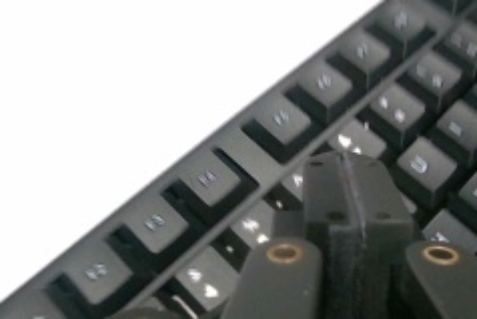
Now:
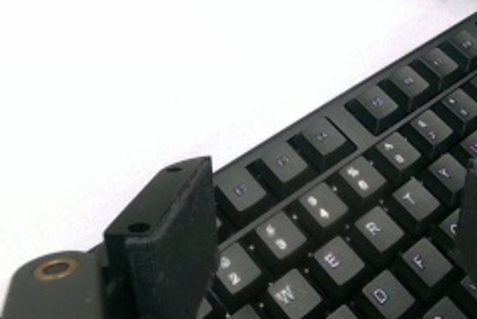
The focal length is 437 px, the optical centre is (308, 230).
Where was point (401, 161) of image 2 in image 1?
hidden
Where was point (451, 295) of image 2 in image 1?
out of view
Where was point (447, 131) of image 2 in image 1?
[378, 147]
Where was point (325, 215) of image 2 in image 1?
[213, 294]
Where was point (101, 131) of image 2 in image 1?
out of view
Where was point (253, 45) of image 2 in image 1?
[139, 55]
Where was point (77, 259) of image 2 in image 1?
on the gripper
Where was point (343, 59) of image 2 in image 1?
[254, 58]
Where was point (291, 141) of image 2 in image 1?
[170, 190]
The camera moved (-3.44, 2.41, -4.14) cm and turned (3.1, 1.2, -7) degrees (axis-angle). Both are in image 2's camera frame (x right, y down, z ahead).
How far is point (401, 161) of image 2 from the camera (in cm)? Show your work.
In image 1: hidden, so can't triangulate
Depth ~ 16.2 cm
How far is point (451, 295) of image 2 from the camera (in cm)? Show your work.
In image 1: out of view, so can't triangulate
Depth ~ 14.6 cm
